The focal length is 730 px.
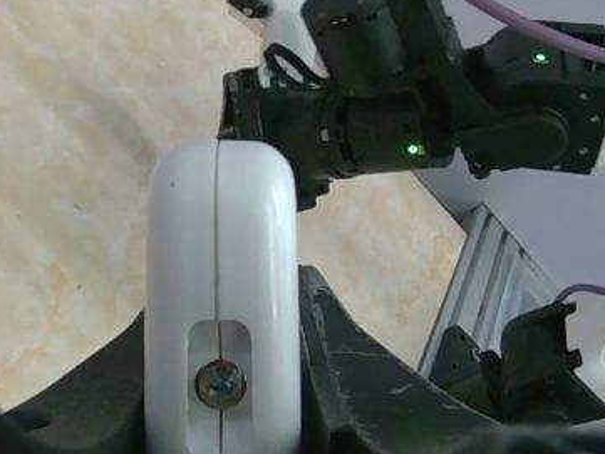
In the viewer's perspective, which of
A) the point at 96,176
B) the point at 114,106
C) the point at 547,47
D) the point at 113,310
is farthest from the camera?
the point at 114,106

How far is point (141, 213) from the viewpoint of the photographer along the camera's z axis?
52.9 centimetres

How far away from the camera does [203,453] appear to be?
78 millimetres

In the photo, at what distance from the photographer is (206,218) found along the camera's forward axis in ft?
0.26

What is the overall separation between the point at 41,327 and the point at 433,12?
0.960ft

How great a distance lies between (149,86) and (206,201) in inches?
21.34

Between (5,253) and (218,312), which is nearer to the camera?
(218,312)

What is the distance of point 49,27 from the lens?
21.69 inches

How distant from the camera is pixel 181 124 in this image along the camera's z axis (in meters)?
0.60

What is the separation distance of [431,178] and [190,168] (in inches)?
31.64

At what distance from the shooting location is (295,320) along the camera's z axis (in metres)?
0.08

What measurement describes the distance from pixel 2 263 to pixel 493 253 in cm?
57.4

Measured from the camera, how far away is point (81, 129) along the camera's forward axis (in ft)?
1.72

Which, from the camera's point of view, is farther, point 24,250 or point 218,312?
point 24,250

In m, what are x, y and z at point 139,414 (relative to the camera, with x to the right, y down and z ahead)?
(-0.019, 0.021, 0.083)

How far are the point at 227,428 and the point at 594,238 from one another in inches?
33.51

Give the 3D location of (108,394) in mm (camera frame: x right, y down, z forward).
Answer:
(-23, 20, 86)

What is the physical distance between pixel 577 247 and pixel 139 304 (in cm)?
57.3

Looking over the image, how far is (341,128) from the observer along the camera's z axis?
0.44 meters

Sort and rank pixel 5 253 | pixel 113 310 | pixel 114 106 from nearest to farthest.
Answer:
pixel 5 253, pixel 113 310, pixel 114 106

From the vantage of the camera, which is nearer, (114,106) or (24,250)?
(24,250)

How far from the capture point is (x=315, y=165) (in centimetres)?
46.0

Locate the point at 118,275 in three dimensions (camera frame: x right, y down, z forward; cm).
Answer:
(-12.7, 3.3, 49.0)
